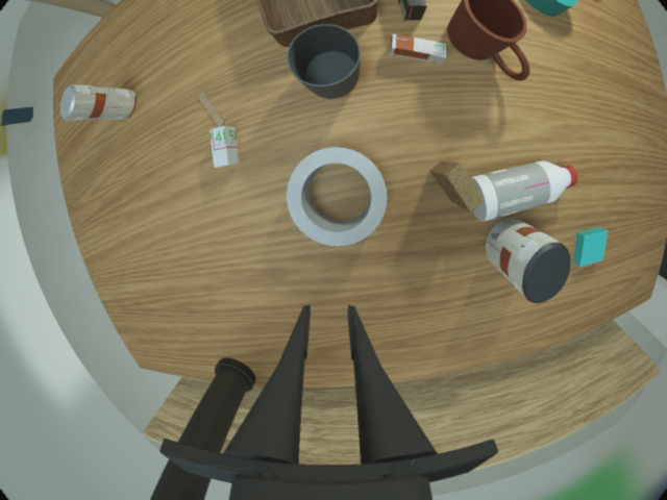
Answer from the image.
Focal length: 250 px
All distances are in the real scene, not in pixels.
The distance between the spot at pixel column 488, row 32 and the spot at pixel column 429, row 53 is 3.0 inches.
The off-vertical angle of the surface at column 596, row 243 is 90 degrees.
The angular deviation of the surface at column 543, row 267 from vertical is 90 degrees.
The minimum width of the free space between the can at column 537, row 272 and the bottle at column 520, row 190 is 0.6 inches.
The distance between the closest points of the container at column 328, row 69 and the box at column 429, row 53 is 1.6 inches.
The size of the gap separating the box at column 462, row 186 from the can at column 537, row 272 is 2.6 inches.
